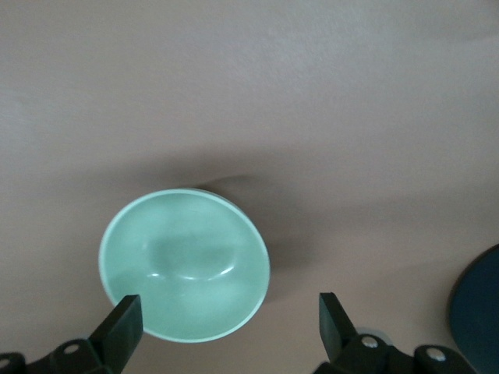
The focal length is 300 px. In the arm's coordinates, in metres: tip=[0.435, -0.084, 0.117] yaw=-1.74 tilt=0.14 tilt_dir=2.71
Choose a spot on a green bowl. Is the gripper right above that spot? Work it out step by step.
Green bowl: at (181, 247)
Going straight down, the gripper lands at: (242, 227)
Error right in the picture: about -0.058 m
Error up in the picture: about -0.026 m
Picture right, in the arm's axes = (cos(yaw), sin(yaw)) = (cos(-1.74), sin(-1.74)) = (-0.168, -0.986)
Picture up, in the arm's axes = (-sin(yaw), cos(yaw)) = (0.986, -0.168)
Move = error right * picture right + error up * picture up = -0.058 * (-0.168, -0.986) + (-0.026) * (0.986, -0.168) = (-0.016, 0.062) m
Target = tip + move = (0.435, -0.084) + (-0.016, 0.062) = (0.419, -0.022) m
Distance to move = sqrt((-0.016)^2 + 0.062^2) = 0.064 m
Lined up (within 0.02 m)? 0.064 >= 0.02, so no
